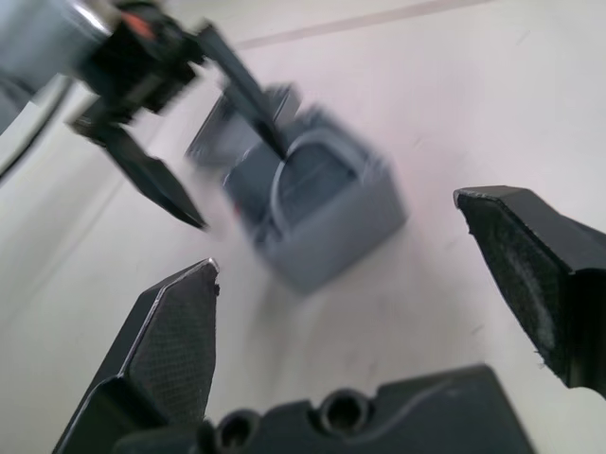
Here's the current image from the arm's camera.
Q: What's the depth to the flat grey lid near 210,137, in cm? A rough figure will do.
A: ~27 centimeters
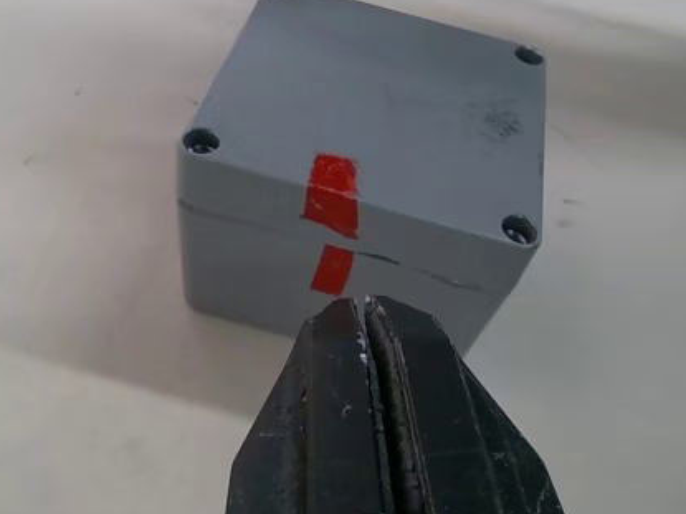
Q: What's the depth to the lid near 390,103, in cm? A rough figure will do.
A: ~15 centimeters
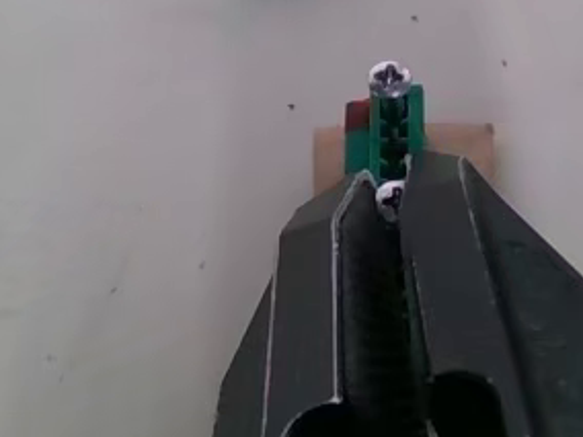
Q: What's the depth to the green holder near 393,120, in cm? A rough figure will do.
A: ~11 centimeters
